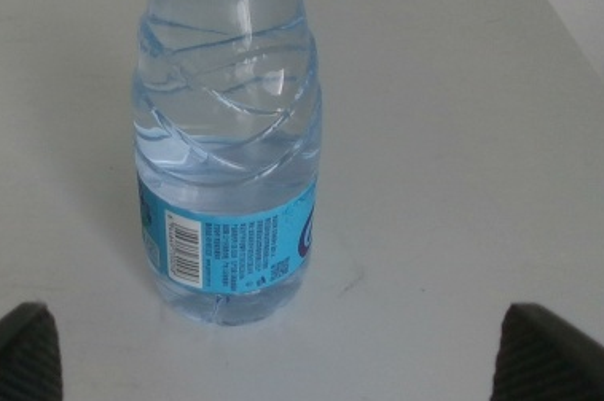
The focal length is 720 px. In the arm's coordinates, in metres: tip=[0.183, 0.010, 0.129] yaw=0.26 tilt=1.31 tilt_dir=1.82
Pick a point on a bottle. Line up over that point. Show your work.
Bottle: at (228, 93)
Spot straight below the gripper: below the picture
Offset right in the picture ≈ -0.010 m
Offset up in the picture ≈ 0.109 m
Picture right, in the arm's axes = (cos(yaw), sin(yaw)) = (cos(0.26), sin(0.26)) = (0.966, 0.257)
Picture up, in the arm's axes = (-sin(yaw), cos(yaw)) = (-0.257, 0.966)
Move = offset right × picture right + offset up × picture up = -0.010 × (0.966, 0.257) + 0.109 × (-0.257, 0.966) = (-0.038, 0.103) m
New position = tip + move = (0.183, 0.010) + (-0.038, 0.103) = (0.145, 0.113) m
Distance to move = √((-0.038)² + 0.103²) = 0.110 m
Lined up before moving (within 0.02 m)? 0.110 ≥ 0.02, so no
